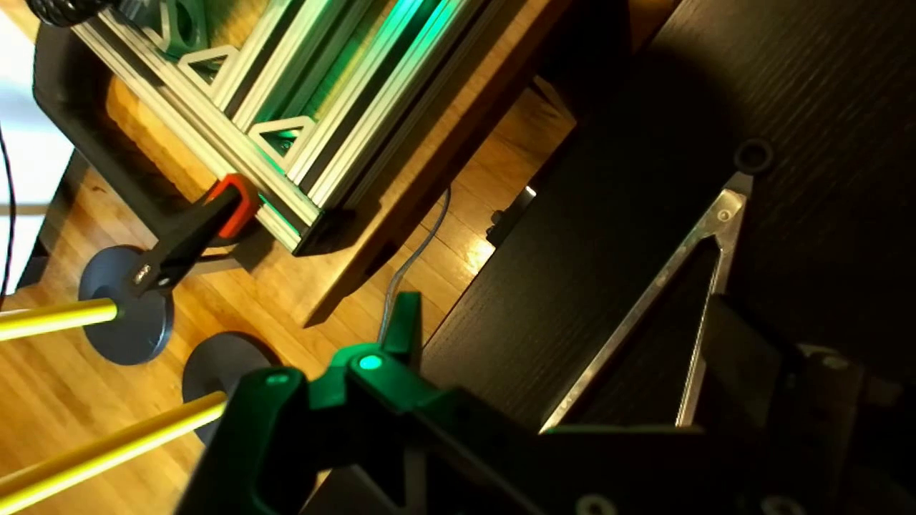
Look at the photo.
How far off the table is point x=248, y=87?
around 0.062 m
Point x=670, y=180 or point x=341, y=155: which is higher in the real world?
point x=341, y=155
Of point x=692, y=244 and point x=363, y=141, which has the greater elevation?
point x=363, y=141
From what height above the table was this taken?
around 0.372 m
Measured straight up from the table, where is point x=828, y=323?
around 0.000 m
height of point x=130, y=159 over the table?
around 0.050 m
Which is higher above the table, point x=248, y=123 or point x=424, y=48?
point x=424, y=48
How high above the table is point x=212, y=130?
around 0.071 m
